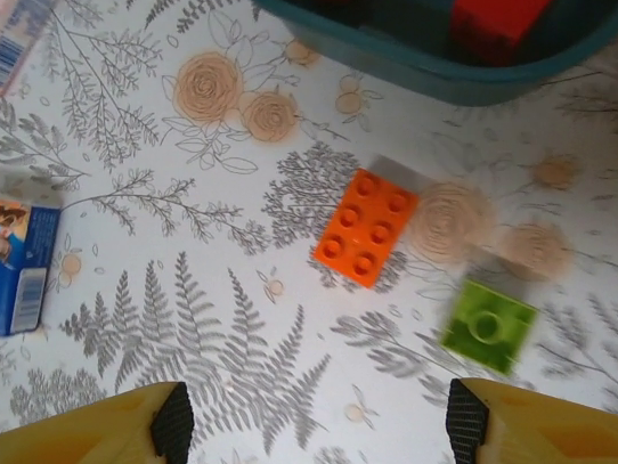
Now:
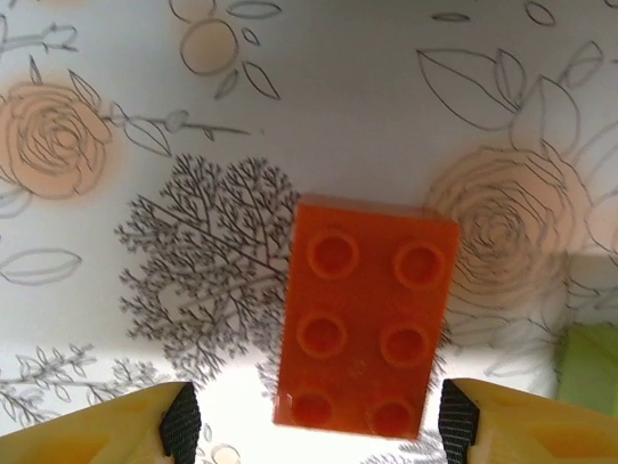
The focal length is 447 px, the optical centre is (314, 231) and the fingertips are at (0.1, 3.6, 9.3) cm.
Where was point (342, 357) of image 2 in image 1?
[353, 231]
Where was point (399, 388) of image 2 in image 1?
[372, 254]
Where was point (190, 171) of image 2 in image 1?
[320, 148]
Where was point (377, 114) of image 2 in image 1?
[407, 152]
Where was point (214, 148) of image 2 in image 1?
[334, 143]
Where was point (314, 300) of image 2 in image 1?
[351, 203]
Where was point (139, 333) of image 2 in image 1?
[266, 211]
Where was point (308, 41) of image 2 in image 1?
[389, 113]
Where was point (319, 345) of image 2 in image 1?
[345, 223]
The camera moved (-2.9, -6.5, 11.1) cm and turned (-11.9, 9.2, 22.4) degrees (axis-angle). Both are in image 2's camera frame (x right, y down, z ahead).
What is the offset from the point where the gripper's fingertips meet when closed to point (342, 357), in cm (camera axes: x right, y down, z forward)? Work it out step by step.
In image 1: (353, 231)
Lens distortion: small
Corrected for the turn = (353, 231) rotated by (11.9, -9.2, -22.4) degrees = (261, 138)
Disparity in y = 138 − 357 = -219 px
Pixels from centre = 138 − 231 = -93 px
Depth = (focal length × move down − pixels from centre × move ahead) / disparity = (447 × (-6.5) − (-93) × 11.1) / (-219) = (-2905.5 − (-1032.3)) / (-219) = -1873.2 / (-219) = 8.6 cm
Right of the camera = (x − centre x) × depth / focal length = (342 − 314) × 8.6 / 447 = 0.5 cm
Down from the camera = (y − centre y) × depth / focal length = (357 − 231) × 8.6 / 447 = 2.4 cm
Offset = (right, down, depth) − fingertips = (0.5, 2.4, 8.6) − (0.1, 3.6, 9.3) = (0.4, -1.2, -0.7) cm
Between the fingers? maybe
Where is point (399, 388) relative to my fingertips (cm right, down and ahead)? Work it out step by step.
In image 1: (372, 254)
Lens distortion: small
Corrected for the turn = (372, 254) rotated by (11.9, -9.2, -22.4) degrees = (288, 153)
Disparity in y = 153 − 388 = -235 px
Pixels from centre = 153 − 231 = -78 px
Depth = (focal length × move down − pixels from centre × move ahead) / disparity = (447 × (-6.5) − (-78) × 11.1) / (-235) = (-2905.5 − (-865.8)) / (-235) = -2039.7 / (-235) = 8.7 cm
Right of the camera = (x − centre x) × depth / focal length = (399 − 314) × 8.7 / 447 = 1.7 cm
Down from the camera = (y − centre y) × depth / focal length = (388 − 231) × 8.7 / 447 = 3.1 cm
Offset = (right, down, depth) − fingertips = (1.7, 3.1, 8.7) − (0.1, 3.6, 9.3) = (1.6, -0.5, -0.6) cm
Between the fingers? yes
